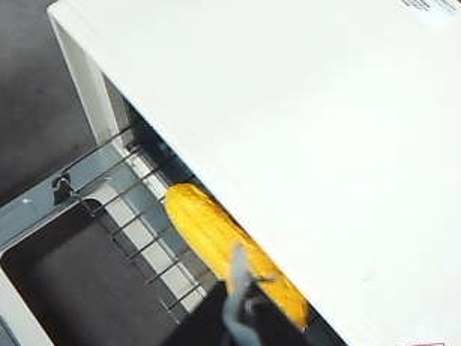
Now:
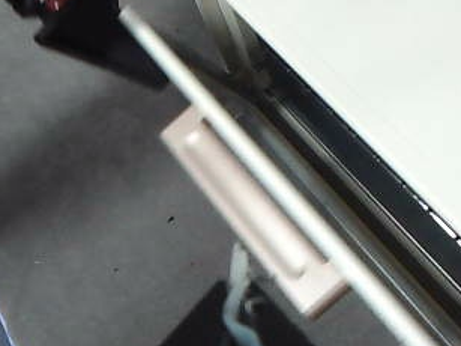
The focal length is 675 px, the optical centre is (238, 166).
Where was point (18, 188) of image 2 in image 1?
out of view
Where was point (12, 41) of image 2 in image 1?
out of view
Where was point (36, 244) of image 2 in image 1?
out of view
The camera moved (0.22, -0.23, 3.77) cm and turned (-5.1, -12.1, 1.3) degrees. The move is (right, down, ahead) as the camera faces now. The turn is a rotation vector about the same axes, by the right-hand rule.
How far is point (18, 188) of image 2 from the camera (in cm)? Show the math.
Same point in image 1: out of view, so can't triangulate
Depth by eye ≈ 57.4 cm
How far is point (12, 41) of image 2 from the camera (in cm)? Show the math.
Same point in image 1: out of view, so can't triangulate
Depth by eye ≈ 64.2 cm
